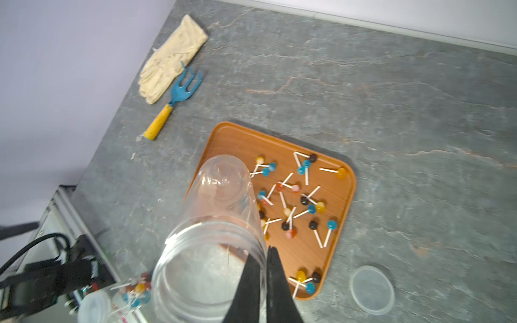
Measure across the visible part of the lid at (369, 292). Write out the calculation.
Actual span ~ 5.6 cm
Edge pixels: (356, 302), (387, 279)
Apparent span = sqrt((387 - 356)**2 + (302 - 279)**2) = 39 px
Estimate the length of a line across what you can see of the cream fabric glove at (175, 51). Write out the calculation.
Actual span ~ 24.9 cm
Edge pixels: (140, 94), (198, 25)
Apparent span = sqrt((198 - 140)**2 + (94 - 25)**2) = 90 px
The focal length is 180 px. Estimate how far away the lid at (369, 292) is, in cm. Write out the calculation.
Distance = focal length * actual span / apparent span = 180 * 5.6 / 39 = 25.8 cm
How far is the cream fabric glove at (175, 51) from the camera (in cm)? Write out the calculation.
Distance = focal length * actual span / apparent span = 180 * 24.9 / 90 = 49.8 cm
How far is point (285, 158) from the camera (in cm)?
35.1
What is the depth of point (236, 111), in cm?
41.5
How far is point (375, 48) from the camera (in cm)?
33.6
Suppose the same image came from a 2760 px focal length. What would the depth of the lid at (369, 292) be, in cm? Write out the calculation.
Distance = focal length * actual span / apparent span = 2760 * 5.6 / 39 = 396.3 cm
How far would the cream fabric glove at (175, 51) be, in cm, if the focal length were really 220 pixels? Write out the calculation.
Distance = focal length * actual span / apparent span = 220 * 24.9 / 90 = 60.9 cm
